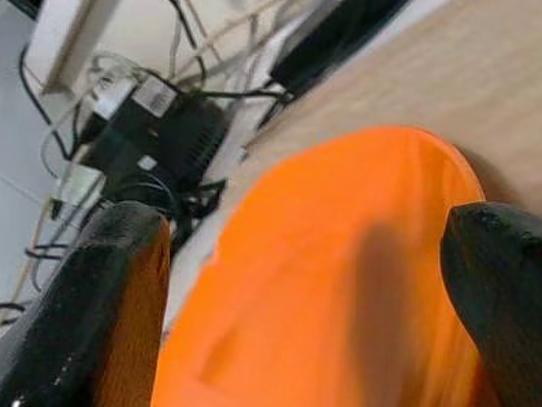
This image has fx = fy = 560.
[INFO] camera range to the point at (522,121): 6.9 in
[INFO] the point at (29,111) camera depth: 29.3 in
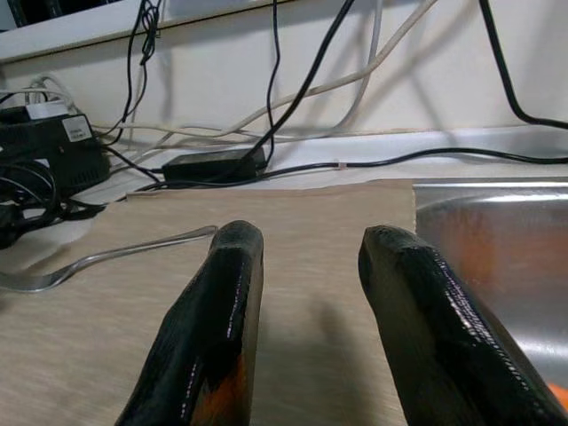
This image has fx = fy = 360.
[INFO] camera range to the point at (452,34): 14.9 in
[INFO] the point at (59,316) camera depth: 9.4 in
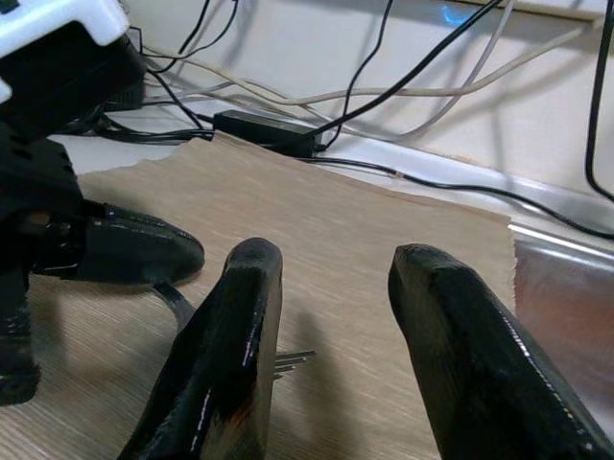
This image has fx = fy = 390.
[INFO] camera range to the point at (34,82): 4.2 in
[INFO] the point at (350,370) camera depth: 6.7 in
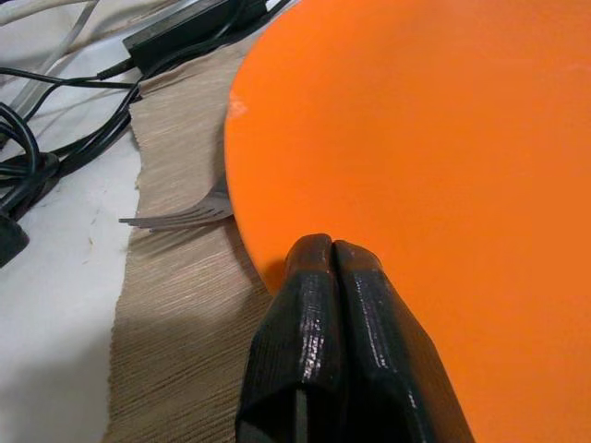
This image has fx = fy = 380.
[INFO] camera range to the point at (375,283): 2.8 in
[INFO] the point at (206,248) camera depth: 6.1 in
